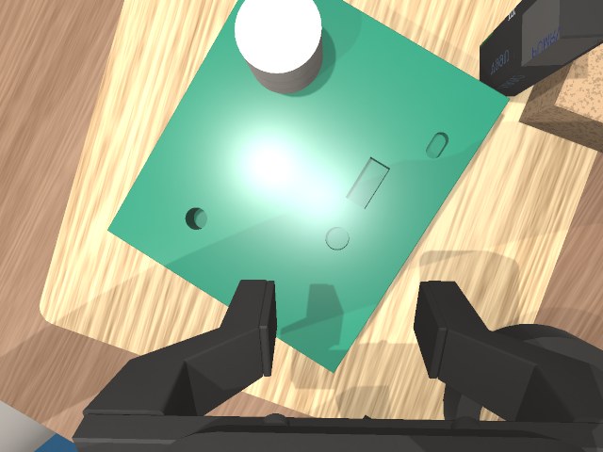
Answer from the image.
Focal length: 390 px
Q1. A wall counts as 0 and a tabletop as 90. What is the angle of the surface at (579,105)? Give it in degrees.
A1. 89 degrees.

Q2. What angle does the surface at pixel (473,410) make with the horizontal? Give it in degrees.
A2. 0 degrees.

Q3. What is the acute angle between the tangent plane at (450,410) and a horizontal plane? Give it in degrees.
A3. 90 degrees.

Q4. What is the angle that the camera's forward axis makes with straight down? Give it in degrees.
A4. 5 degrees.

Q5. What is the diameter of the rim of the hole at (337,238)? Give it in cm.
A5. 1.3 centimetres.

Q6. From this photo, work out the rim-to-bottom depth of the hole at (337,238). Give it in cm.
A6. 0.5 centimetres.

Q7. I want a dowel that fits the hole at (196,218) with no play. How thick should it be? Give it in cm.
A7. 1.2 centimetres.

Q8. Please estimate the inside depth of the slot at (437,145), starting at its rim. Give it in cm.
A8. 0.6 centimetres.

